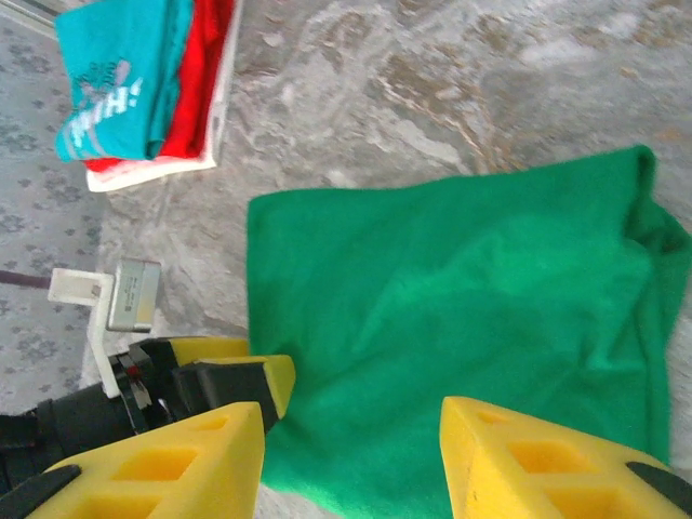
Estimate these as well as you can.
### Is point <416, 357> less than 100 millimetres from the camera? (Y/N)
N

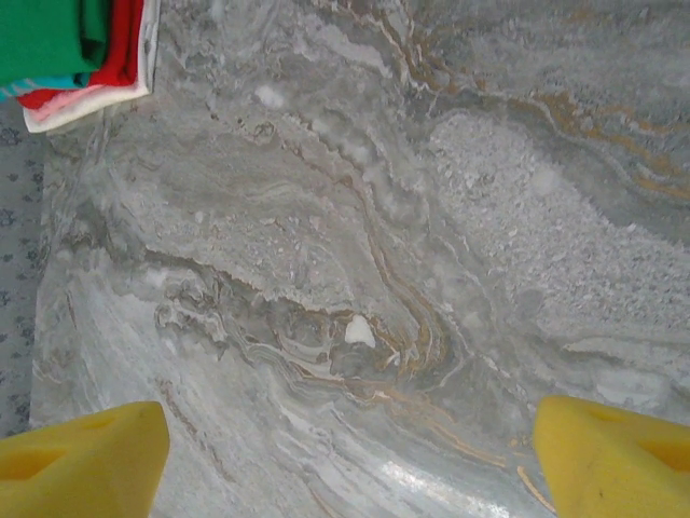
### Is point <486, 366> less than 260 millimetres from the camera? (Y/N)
Y

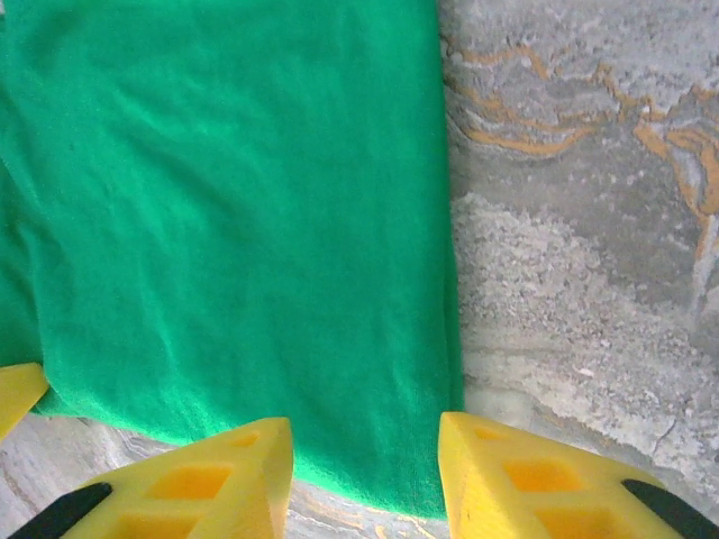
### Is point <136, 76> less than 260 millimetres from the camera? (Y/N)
Y

